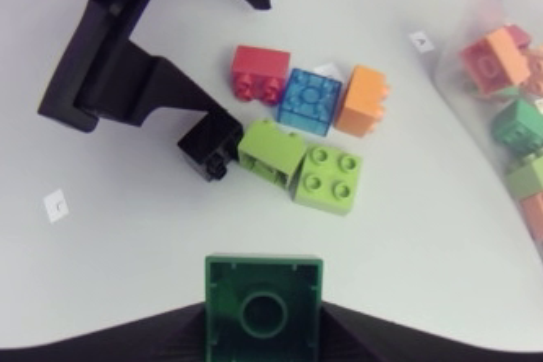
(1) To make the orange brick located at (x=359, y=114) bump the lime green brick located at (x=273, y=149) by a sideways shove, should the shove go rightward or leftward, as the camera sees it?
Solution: leftward
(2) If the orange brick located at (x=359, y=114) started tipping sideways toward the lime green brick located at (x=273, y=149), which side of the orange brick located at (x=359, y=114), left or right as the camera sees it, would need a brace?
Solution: left
